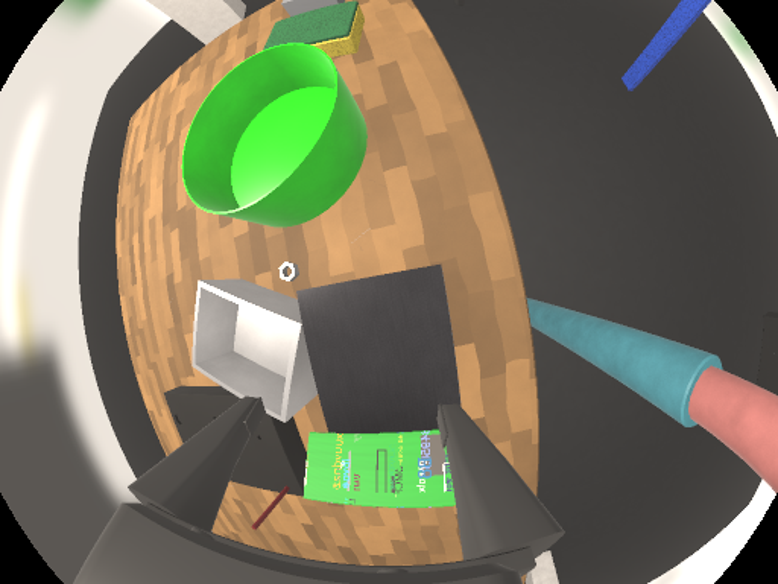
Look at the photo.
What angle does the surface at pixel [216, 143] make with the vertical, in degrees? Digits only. 1
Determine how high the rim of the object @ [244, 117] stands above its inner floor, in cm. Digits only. 7.0
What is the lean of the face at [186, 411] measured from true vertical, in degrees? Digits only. 88
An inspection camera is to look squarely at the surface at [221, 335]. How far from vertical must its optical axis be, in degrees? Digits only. 90
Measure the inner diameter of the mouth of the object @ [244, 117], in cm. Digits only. 15.8
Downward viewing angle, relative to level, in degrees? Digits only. 78
